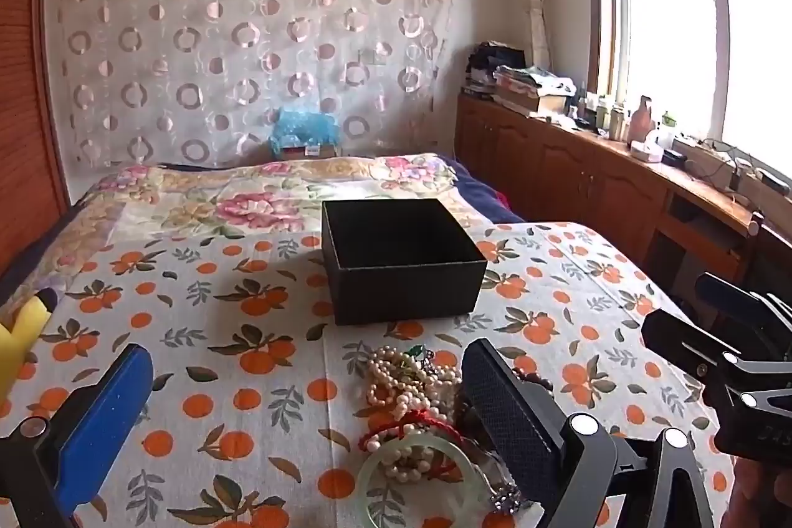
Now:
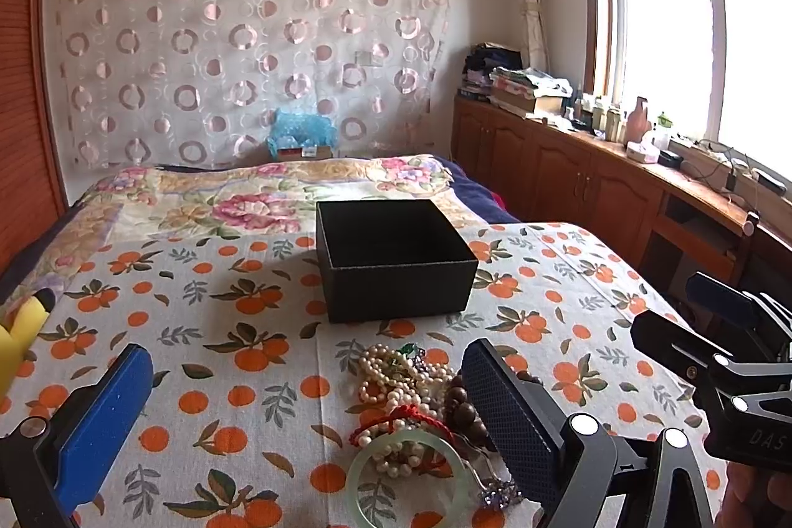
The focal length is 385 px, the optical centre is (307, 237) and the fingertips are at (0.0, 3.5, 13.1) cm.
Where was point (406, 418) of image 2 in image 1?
[416, 422]
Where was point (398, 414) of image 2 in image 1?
[408, 418]
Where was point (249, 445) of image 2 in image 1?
[255, 450]
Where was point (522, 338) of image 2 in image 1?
[531, 340]
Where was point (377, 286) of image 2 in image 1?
[385, 287]
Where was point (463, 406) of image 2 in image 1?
[472, 409]
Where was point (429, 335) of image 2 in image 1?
[437, 337]
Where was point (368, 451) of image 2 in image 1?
[377, 456]
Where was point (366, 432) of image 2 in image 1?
[375, 437]
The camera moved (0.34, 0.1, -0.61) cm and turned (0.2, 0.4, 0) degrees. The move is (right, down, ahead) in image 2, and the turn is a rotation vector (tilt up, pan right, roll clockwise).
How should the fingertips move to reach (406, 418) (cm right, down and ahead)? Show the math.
Match in image 1: (416, 422)
Lens distortion: too large to triangulate
Depth ≈ 22.9 cm
Right of the camera ≈ 6.6 cm
Down from the camera ≈ 12.0 cm
Offset = (right, down, depth) − fingertips = (6.6, 12.0, 22.9) − (0.0, 3.5, 13.1) = (6.6, 8.5, 9.8) cm
Between the fingers? no
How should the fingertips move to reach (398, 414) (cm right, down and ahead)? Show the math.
Match in image 1: (408, 418)
Lens distortion: too large to triangulate
Depth ≈ 18.3 cm
Right of the camera ≈ 4.8 cm
Down from the camera ≈ 9.3 cm
Offset = (right, down, depth) − fingertips = (4.8, 9.3, 18.3) − (0.0, 3.5, 13.1) = (4.8, 5.8, 5.2) cm
Between the fingers? no
